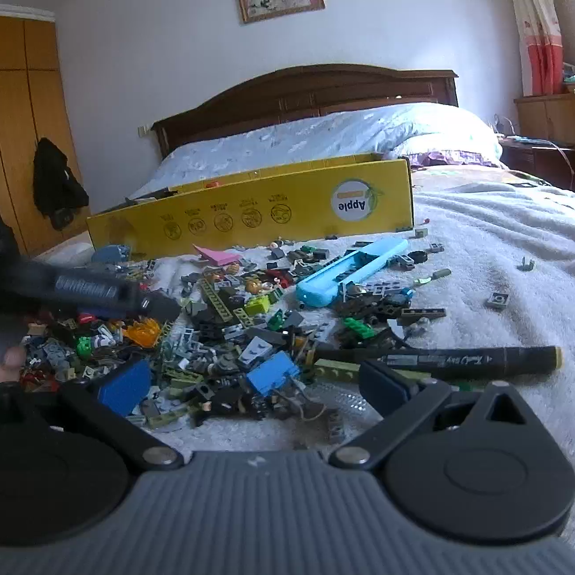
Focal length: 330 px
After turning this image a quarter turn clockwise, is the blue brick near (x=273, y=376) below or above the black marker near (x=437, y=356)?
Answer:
Above
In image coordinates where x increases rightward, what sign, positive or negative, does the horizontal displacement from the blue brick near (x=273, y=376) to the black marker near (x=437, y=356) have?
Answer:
Positive
